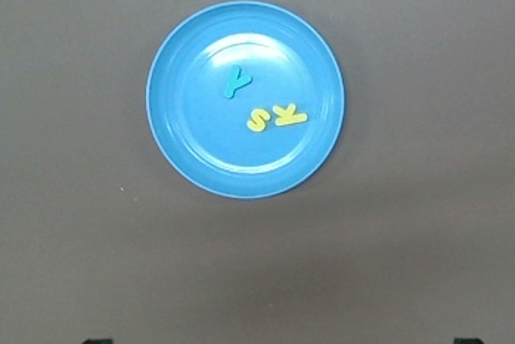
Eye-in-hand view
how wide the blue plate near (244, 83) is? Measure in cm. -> 19.7 cm wide.
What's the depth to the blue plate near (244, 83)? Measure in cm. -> Estimated at 58.4 cm.
